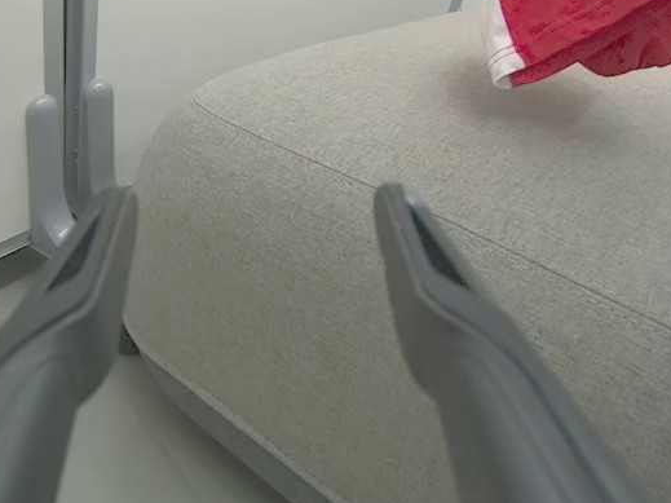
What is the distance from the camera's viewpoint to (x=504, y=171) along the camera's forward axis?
0.38 metres

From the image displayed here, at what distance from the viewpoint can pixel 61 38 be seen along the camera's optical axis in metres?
0.62

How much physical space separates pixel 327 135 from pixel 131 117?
44.3 centimetres

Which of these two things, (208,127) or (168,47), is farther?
(168,47)

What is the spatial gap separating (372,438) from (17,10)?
49.9cm

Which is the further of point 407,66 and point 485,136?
point 407,66

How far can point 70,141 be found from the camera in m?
0.70

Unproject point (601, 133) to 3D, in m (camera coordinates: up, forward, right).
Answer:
(0.080, 0.432, 0.179)

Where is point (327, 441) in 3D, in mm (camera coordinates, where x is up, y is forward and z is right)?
(-124, 438, -6)

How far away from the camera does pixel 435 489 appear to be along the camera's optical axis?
1.302ft

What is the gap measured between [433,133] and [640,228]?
0.13 meters

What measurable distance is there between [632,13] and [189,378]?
0.41 meters

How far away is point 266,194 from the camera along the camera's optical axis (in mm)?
411

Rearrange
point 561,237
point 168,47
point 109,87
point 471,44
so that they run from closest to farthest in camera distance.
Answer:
point 561,237, point 471,44, point 109,87, point 168,47

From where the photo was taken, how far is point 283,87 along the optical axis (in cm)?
46.3

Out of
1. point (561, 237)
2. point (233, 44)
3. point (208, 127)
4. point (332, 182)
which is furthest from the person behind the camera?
point (233, 44)

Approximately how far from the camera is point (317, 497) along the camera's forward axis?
0.48 m

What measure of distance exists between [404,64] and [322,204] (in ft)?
0.61

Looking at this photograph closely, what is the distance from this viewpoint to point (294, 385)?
43.8 centimetres

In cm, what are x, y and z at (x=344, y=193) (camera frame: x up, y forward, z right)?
(3.6, 38.9, 0.6)

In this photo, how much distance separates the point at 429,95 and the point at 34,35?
0.41 metres

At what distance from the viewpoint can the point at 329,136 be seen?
413 mm

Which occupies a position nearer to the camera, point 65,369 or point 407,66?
point 65,369
